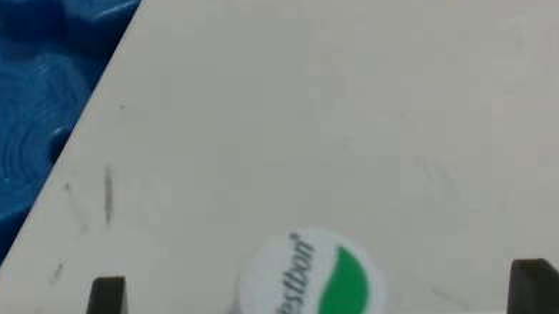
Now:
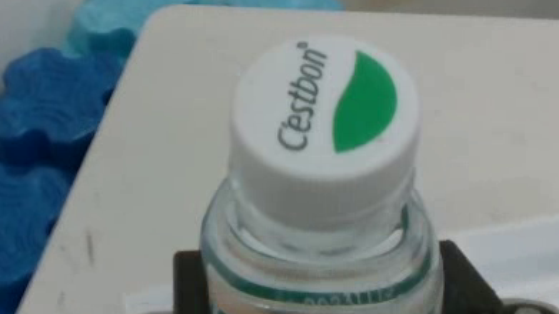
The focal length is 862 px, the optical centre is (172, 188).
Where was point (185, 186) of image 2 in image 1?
[258, 115]
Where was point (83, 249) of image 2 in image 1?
[98, 194]
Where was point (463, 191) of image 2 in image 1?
out of view
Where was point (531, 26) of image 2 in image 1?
out of view
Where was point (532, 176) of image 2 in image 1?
out of view
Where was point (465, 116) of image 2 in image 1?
out of view
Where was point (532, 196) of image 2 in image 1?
out of view
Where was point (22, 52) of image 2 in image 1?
out of view
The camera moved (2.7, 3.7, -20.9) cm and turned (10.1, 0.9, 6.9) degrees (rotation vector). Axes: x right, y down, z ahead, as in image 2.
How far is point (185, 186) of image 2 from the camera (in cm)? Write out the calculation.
In image 1: (258, 115)
Lens distortion: small
Corrected for the turn = (258, 115) rotated by (-10.1, -0.9, -6.9) degrees = (244, 258)
Disparity in y = 258 - 186 = 72 px
Pixels from centre = 258 - 188 = 70 px
Depth = (focal length × move down - pixels from centre × move ahead) / disparity = (862 × 3.7 - 70 × (-20.9)) / 72 = (3189.4 - (-1463)) / 72 = 4652.4 / 72 = 64.6 cm
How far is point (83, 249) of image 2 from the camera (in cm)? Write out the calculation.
In image 1: (98, 194)
Lens distortion: small
Corrected for the turn = (98, 194) rotated by (-10.1, -0.9, -6.9) degrees = (93, 357)
Disparity in y = 357 - 249 = 108 px
Pixels from centre = 357 - 188 = 169 px
Depth = (focal length × move down - pixels from centre × move ahead) / disparity = (862 × 3.7 - 169 × (-20.9)) / 108 = (3189.4 - (-3532.1)) / 108 = 6721.5 / 108 = 62.2 cm
